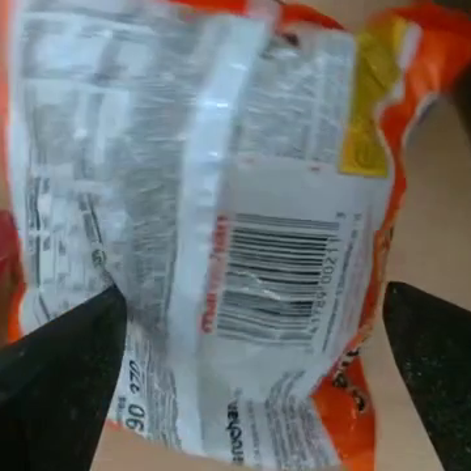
Quick one: lateral offset from the jaws to the orange packet at (230, 224)?
Answer: left 8mm
Given the wrist camera frame, should the end effector be moved up or down to point directly at the orange packet at (230, 224)?
Answer: up
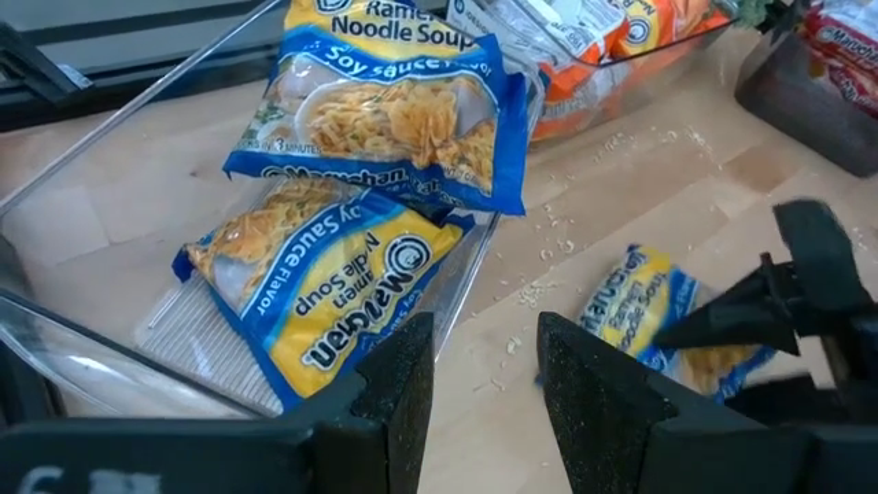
Quick one: lateral offset from the jaws to the noodle packets at (360, 268)?
Answer: left 49mm
